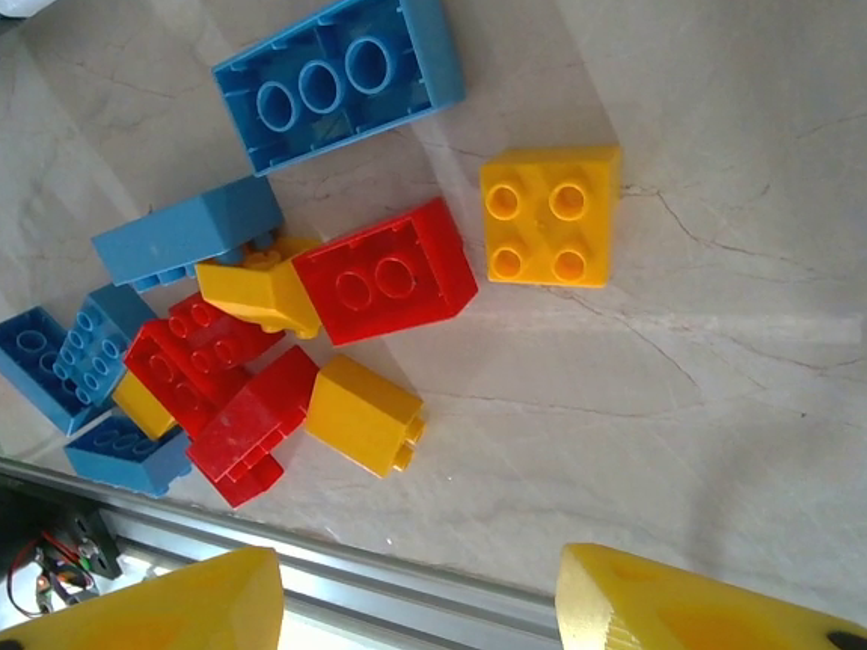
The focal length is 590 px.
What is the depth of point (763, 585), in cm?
19.2
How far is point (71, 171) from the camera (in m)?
0.249
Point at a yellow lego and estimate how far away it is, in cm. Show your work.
Location: (362, 415)
Opposite edges: (314, 388), (413, 445)
Apparent span = sqrt((413 - 314)^2 + (445 - 388)^2) = 114 px
Physical span: about 4.3 cm
Distance from the camera = focal length * physical span / apparent span = 590 * 4.3 / 114 = 22.3 cm
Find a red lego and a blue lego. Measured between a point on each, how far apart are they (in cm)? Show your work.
Red lego: at (389, 276), depth: about 17.5 cm
Blue lego: at (370, 64), depth: about 15.1 cm
Difference across the image: about 5.1 cm
Depth difference = 17.5 - 15.1 = 2.4 cm
Distance = sqrt(difference across the image^2 + depth difference^2) = sqrt(5.1^2 + 2.4^2) = 5.6 cm
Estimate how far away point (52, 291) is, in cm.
29.9
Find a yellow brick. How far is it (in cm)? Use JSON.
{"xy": [261, 291], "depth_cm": 18.7}
